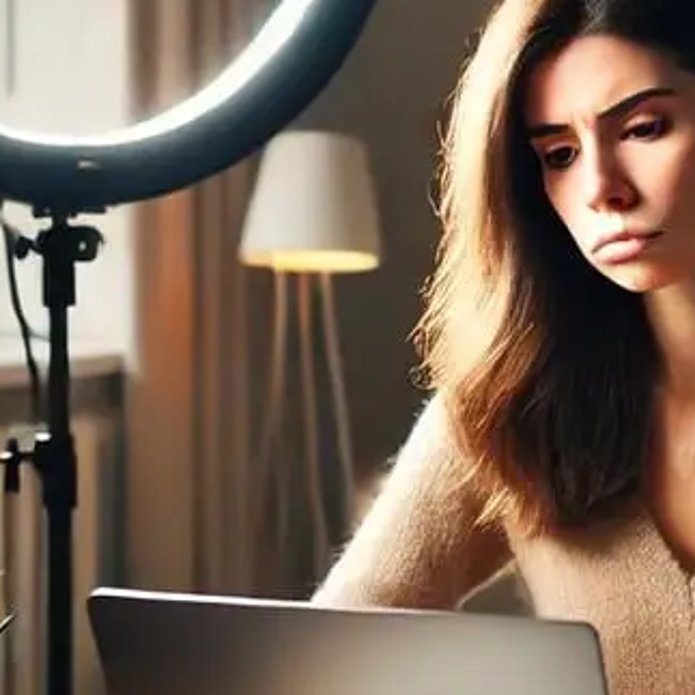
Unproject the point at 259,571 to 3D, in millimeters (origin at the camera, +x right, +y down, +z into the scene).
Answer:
(-151, 385, 4051)

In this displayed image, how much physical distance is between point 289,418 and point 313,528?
0.20 m

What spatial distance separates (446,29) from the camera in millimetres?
4240

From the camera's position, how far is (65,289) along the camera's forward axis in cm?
154

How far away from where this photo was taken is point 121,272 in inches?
149

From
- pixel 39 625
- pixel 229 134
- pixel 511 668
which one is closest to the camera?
pixel 511 668

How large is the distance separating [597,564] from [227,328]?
2.26 meters

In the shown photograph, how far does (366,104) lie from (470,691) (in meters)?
3.21

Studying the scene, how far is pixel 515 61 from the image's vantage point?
5.51ft

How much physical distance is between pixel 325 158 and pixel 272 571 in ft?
2.74

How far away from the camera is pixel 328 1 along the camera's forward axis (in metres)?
1.58

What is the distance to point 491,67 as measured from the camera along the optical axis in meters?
1.70

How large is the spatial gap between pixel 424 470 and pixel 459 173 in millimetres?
228

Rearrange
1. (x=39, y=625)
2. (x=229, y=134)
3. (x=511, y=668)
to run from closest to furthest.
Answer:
(x=511, y=668) → (x=229, y=134) → (x=39, y=625)

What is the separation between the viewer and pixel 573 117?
1649mm

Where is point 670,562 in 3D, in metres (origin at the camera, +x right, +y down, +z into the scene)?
(0.23, 0.16, 1.69)

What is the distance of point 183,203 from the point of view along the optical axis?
3.77 meters

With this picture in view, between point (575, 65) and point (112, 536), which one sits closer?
point (575, 65)

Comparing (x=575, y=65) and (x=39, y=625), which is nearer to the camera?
(x=575, y=65)

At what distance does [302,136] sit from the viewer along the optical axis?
3606 millimetres

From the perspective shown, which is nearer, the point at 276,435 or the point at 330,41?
the point at 330,41

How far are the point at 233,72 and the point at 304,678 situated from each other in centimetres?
54

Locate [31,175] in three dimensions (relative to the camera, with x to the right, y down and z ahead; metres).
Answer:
(-0.20, -0.11, 1.48)
